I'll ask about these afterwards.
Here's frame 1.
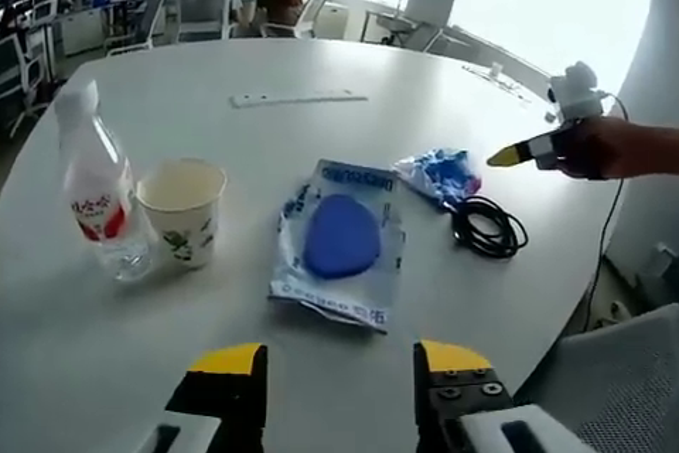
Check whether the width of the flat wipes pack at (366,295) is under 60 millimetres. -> Nope
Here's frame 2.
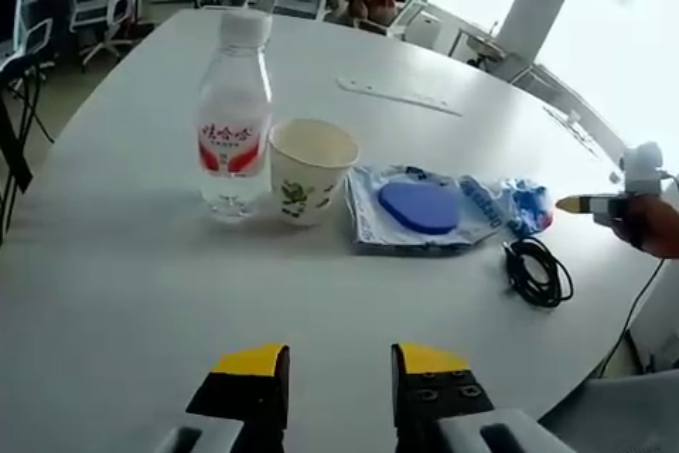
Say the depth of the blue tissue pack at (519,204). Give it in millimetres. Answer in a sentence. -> Seen from the camera, the blue tissue pack at (519,204) lies at a depth of 393 millimetres.
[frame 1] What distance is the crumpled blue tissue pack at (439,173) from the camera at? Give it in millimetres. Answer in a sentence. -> The crumpled blue tissue pack at (439,173) sits 408 millimetres from the camera.
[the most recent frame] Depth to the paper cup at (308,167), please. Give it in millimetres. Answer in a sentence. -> The range from the camera to the paper cup at (308,167) is 217 millimetres.
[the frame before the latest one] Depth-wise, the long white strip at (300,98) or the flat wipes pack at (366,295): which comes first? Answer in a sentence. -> Comparing the long white strip at (300,98) with the flat wipes pack at (366,295), the nearer to the camera is the flat wipes pack.
